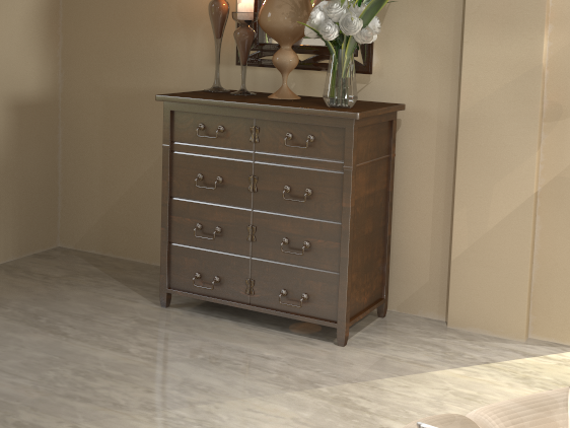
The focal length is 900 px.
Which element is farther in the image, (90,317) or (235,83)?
(235,83)

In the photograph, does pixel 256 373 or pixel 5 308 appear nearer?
pixel 256 373

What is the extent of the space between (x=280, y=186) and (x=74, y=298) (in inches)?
38.9

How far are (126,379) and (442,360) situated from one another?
40.5 inches

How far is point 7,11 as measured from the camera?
378 centimetres

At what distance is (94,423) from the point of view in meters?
2.53

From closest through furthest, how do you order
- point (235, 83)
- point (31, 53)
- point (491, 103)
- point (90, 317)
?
point (491, 103), point (90, 317), point (235, 83), point (31, 53)

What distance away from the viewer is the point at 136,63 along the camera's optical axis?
12.8 ft

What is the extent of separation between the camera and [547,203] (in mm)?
3150

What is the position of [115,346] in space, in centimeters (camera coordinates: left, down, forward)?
(57, 44, 308)

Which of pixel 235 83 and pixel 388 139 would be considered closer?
pixel 388 139

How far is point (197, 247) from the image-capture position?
3.37 m

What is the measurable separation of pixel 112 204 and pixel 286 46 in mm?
1267

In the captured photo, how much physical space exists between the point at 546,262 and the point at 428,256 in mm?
439

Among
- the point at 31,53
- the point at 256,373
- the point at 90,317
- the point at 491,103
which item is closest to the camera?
the point at 256,373

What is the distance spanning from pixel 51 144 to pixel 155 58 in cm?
69

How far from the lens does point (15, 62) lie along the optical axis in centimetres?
387

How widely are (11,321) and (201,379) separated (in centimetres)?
86

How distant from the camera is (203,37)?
3715 millimetres

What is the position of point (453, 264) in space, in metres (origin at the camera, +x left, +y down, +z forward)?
(-0.62, 0.18, 3.30)

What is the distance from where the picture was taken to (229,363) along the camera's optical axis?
2.96m

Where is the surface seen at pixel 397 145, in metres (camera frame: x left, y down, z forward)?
(-0.42, -0.26, 3.38)

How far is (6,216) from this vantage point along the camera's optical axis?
3972 mm
